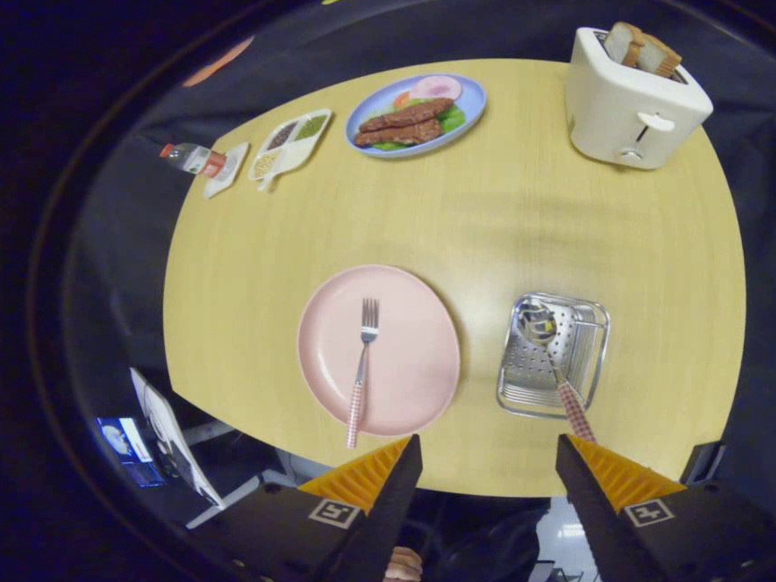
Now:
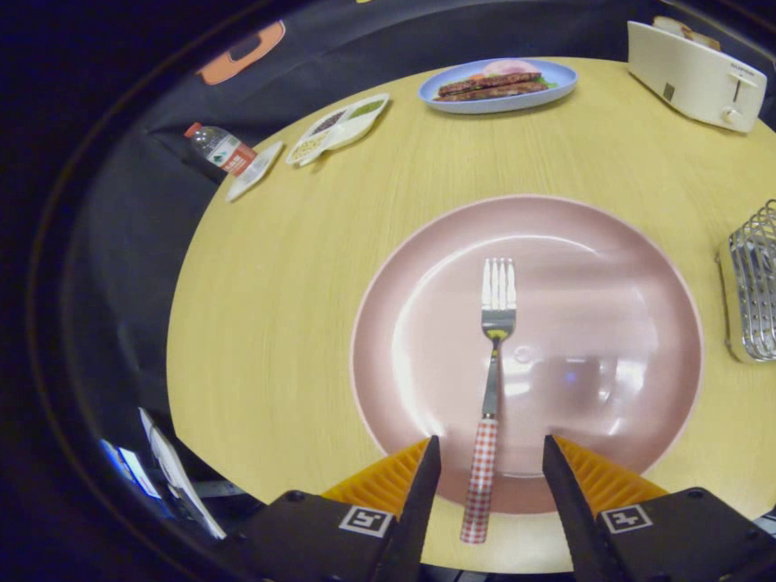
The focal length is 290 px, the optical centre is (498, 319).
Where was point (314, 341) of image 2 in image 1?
[282, 329]
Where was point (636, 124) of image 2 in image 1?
[519, 164]
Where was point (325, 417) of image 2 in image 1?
[290, 372]
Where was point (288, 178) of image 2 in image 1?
[251, 193]
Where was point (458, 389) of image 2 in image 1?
[350, 364]
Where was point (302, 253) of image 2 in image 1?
[269, 269]
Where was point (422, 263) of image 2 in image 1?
[333, 296]
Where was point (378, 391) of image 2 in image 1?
[314, 363]
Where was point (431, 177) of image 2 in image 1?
[344, 223]
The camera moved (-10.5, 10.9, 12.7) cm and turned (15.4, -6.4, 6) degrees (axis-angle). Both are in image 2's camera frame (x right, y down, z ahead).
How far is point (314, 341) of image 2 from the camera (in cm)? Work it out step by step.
In image 1: (282, 329)
Lens distortion: too large to triangulate
Depth by eye ≈ 19.3 cm
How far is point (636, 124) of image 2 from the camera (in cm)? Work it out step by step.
In image 1: (519, 164)
Lens distortion: too large to triangulate
Depth by eye ≈ 20.7 cm
